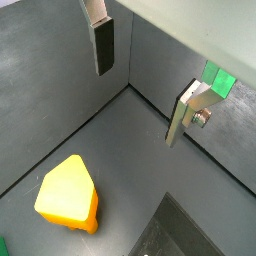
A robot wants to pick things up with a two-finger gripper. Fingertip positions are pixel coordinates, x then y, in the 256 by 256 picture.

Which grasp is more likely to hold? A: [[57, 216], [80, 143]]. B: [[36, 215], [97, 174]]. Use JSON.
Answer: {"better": "B", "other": "finger_hits_object"}

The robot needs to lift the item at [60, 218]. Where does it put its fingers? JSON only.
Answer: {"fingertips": [[39, 231], [96, 172]]}

